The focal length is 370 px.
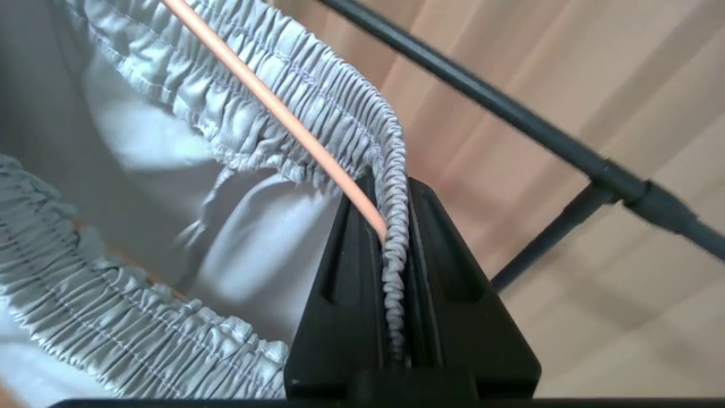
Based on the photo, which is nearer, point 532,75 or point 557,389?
point 532,75

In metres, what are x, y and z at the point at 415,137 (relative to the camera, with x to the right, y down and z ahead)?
(0.103, -0.125, 0.689)

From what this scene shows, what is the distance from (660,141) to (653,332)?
365mm

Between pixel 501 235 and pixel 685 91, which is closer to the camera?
pixel 685 91

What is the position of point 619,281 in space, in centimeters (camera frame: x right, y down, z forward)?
(45.2, 13.3, 64.1)

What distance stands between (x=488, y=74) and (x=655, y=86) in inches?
8.47

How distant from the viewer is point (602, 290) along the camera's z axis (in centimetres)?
66.2

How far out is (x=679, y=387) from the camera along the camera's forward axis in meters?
0.69

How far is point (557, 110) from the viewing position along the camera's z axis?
1.815 feet

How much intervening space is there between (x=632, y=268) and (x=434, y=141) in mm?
397

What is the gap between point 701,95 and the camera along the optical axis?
1.551ft

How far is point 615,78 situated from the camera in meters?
0.50

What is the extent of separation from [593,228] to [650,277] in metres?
0.12

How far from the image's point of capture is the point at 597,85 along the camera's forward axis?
0.51 m

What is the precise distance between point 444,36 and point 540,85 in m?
0.16

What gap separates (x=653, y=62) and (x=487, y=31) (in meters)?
0.21

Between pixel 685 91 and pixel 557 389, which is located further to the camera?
pixel 557 389

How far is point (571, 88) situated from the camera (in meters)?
0.53

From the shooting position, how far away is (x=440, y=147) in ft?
2.22

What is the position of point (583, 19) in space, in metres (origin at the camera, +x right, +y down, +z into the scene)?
(0.297, -0.245, 0.486)

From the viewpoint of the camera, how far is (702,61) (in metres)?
0.46
